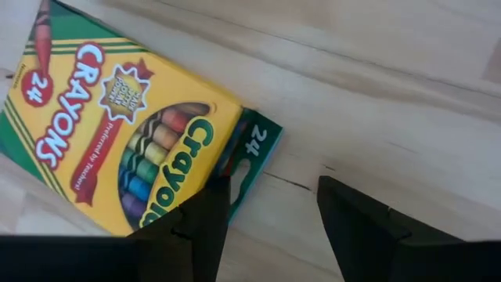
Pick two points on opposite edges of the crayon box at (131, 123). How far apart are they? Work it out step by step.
Actual span ≈ 6.9 cm
Endpoints: (83, 212), (166, 59)
Span in pixels = √((166 − 83)² + (212 − 59)²) = 174 px
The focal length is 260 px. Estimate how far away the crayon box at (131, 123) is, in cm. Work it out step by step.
Depth = focal length × actual span ÷ span in pixels = 260 × 6.9 ÷ 174 = 10.3 cm
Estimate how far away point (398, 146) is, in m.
0.101
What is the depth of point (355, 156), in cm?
10.4
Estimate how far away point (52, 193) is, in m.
0.137
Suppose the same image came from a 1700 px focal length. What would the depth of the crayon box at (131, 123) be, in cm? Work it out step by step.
Depth = focal length × actual span ÷ span in pixels = 1700 × 6.9 ÷ 174 = 67.4 cm
